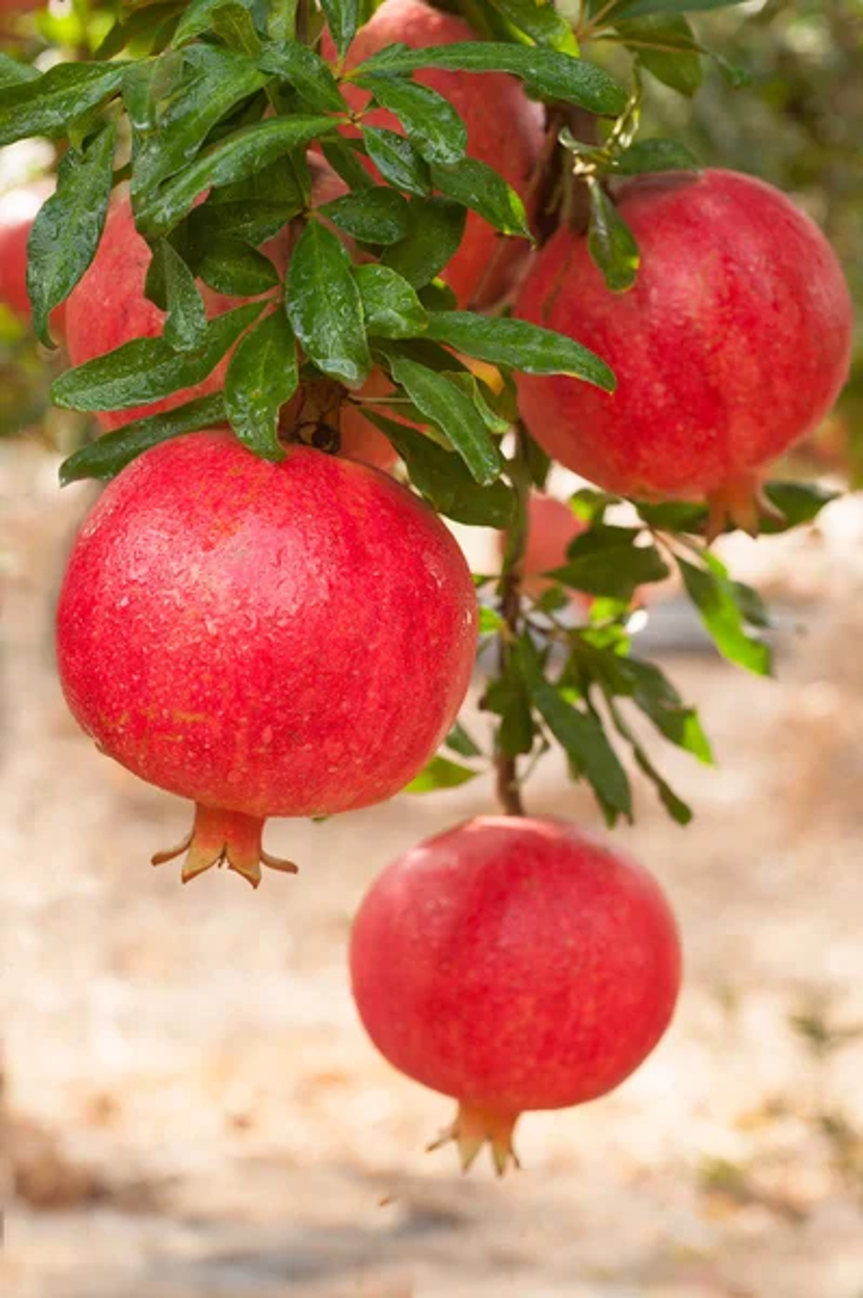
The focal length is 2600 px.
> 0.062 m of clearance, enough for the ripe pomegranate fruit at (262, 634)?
no
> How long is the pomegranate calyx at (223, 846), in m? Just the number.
0.032
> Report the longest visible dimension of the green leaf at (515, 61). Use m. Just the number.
0.061
